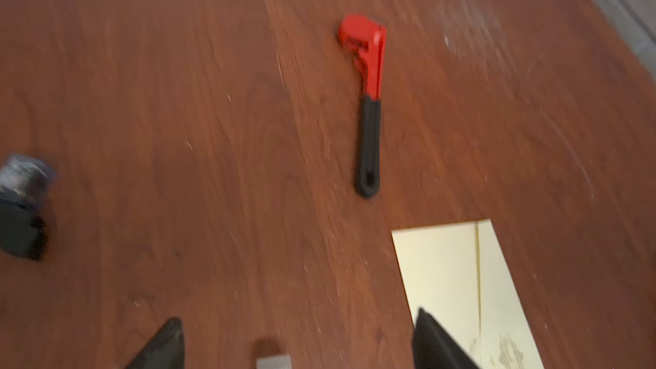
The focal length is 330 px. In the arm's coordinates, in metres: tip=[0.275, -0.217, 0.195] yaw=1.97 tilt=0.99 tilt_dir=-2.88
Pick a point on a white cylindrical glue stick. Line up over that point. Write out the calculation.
White cylindrical glue stick: pixel (275, 368)
Spot straight below the gripper: (247, 341)
Offset right in the picture ≈ 0.018 m
Offset up in the picture ≈ -0.015 m
Picture right, in the arm's axes = (cos(yaw), sin(yaw)) = (cos(1.97), sin(1.97)) = (-0.389, 0.921)
Picture up, in the arm's axes = (-sin(yaw), cos(yaw)) = (-0.921, -0.389)
Move = offset right * picture right + offset up * picture up = 0.018 * (-0.389, 0.921) + (-0.015) * (-0.921, -0.389) = (0.007, 0.022) m
New position = tip + move = (0.275, -0.217) + (0.007, 0.022) = (0.282, -0.195) m
Length of the move = sqrt(0.007^2 + 0.022^2) = 0.023 m
Lined up already (within 0.02 m)? 0.023 >= 0.02, so no
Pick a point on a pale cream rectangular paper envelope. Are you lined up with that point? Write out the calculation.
Pale cream rectangular paper envelope: pixel (454, 270)
Spot straight below the gripper: (247, 341)
Offset right in the picture ≈ 0.191 m
Offset up in the picture ≈ 0.054 m
Picture right, in the arm's axes = (cos(yaw), sin(yaw)) = (cos(1.97), sin(1.97)) = (-0.389, 0.921)
Picture up, in the arm's axes = (-sin(yaw), cos(yaw)) = (-0.921, -0.389)
Move = offset right * picture right + offset up * picture up = 0.191 * (-0.389, 0.921) + 0.054 * (-0.921, -0.389) = (-0.124, 0.155) m
New position = tip + move = (0.275, -0.217) + (-0.124, 0.155) = (0.151, -0.062) m
Length of the move = sqrt((-0.124)^2 + 0.155^2) = 0.198 m
Lined up (within 0.02 m)? 0.198 >= 0.02, so no
